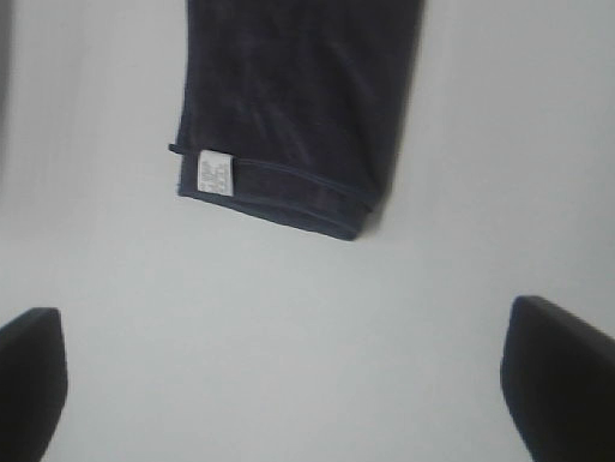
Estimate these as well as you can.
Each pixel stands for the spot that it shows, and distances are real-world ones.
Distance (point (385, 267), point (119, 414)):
0.243 m.
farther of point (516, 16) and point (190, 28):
Point (190, 28).
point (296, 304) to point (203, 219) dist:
0.092 m.
